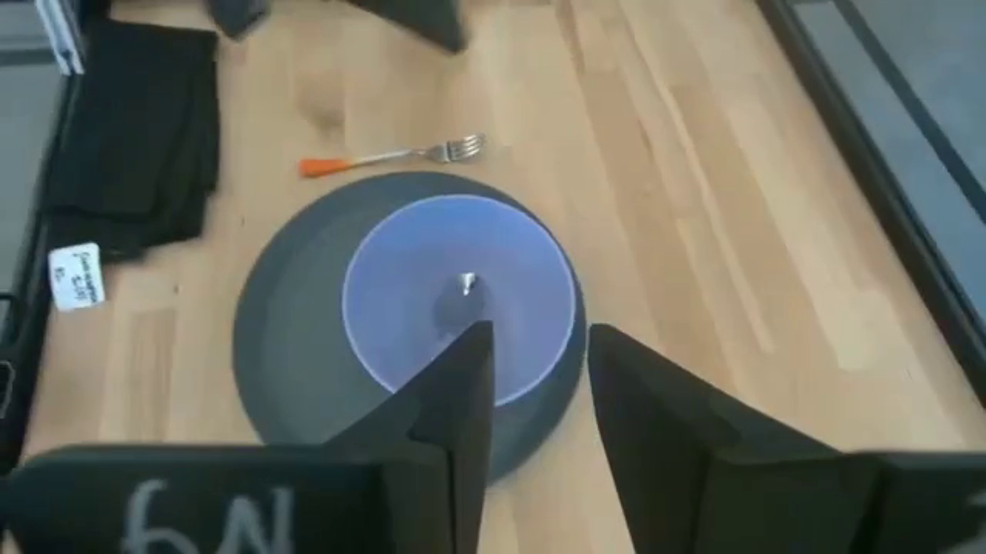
TCP lateral offset to the bowl at column 466, row 288 ... Left: 34 millimeters
the orange-handled fork at column 393, row 154 lateral position vs fingertips ... Left: 105 millimeters
the orange-handled fork at column 393, row 154 forward offset from the jaw tips along the gripper's axis ... 382 millimeters
